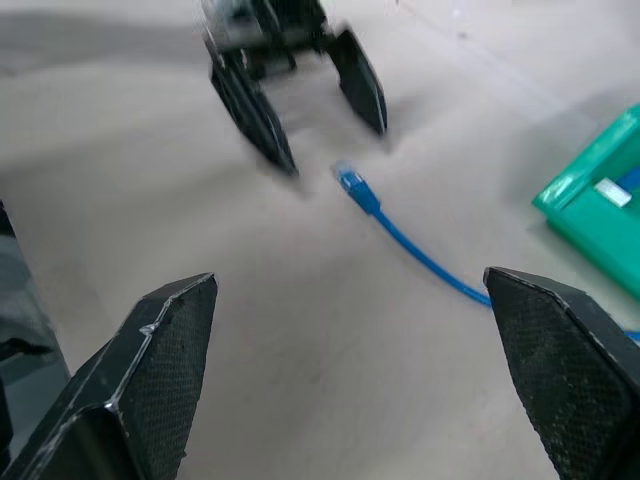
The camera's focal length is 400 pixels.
Say the depth of pixel [92, 321]. (Unit: mm) Digits only. 179
Say the depth of pixel [174, 227]. (Unit: mm) Digits only. 209
Say the depth of pixel [60, 269]. (Unit: mm) Digits only. 192
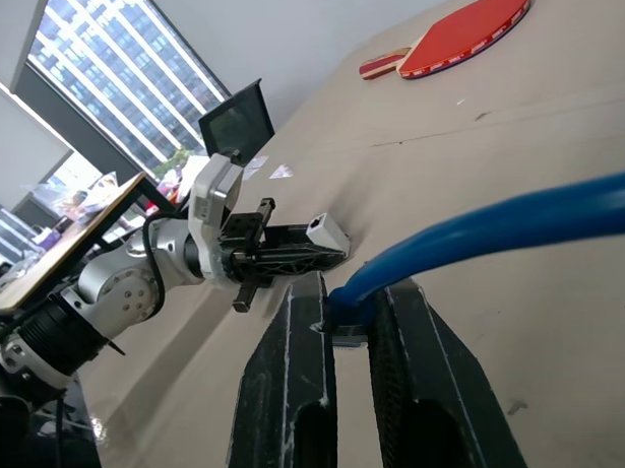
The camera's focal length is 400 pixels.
Say the depth of pixel [500, 333]. (Unit: mm) Digits only. 176
Say the depth of pixel [591, 459]. (Unit: mm) Digits only. 127
Say the depth of pixel [145, 384]. (Unit: mm) Digits only. 369
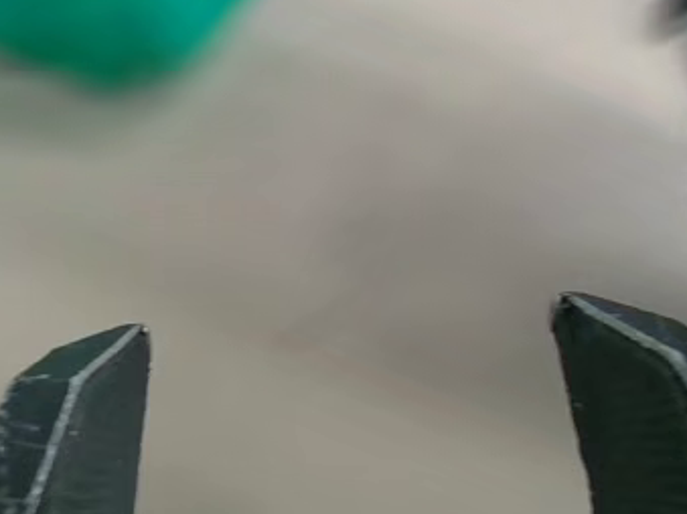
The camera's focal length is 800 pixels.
Say the depth of pixel [45, 476]. (Unit: mm) Digits only. 62
Say the depth of pixel [19, 53]. (Unit: mm) Digits only. 254
Say the depth of pixel [191, 33]. (Unit: mm) Digits only. 276
